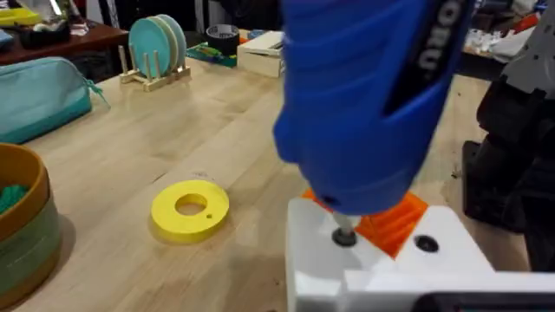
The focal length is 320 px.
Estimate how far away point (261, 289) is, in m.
0.31
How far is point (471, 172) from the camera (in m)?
0.45
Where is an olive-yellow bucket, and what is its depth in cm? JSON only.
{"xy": [22, 234], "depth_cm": 25.1}
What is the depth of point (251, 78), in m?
0.73
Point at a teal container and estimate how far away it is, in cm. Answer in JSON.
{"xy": [39, 96], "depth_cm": 48.9}
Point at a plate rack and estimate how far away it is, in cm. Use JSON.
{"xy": [153, 84], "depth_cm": 65.1}
